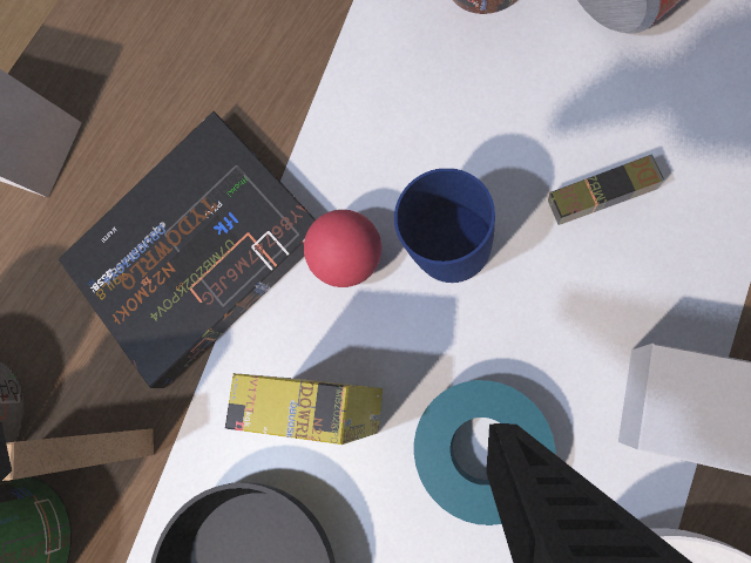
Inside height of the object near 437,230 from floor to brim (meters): 0.048 m
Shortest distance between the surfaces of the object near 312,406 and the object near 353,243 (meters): 0.051 m
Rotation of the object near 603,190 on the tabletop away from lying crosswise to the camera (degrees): 18°
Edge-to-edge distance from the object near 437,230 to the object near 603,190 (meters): 0.035 m
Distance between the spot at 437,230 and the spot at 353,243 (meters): 0.053 m
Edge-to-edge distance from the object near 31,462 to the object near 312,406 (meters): 0.083 m
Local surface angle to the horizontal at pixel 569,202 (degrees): 0°
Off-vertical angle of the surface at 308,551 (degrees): 90°
